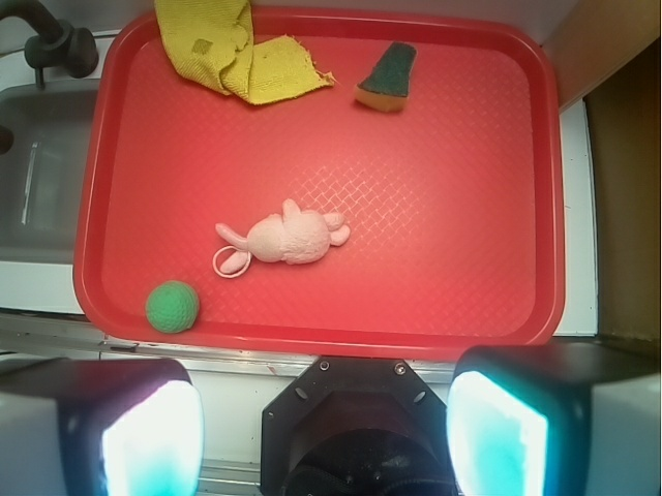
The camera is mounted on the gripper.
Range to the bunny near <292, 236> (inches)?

11.2

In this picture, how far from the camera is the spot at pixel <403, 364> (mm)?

286

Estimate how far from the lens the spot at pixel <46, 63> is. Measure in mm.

314

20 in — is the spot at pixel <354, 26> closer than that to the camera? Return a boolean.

true

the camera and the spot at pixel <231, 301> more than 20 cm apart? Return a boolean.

true

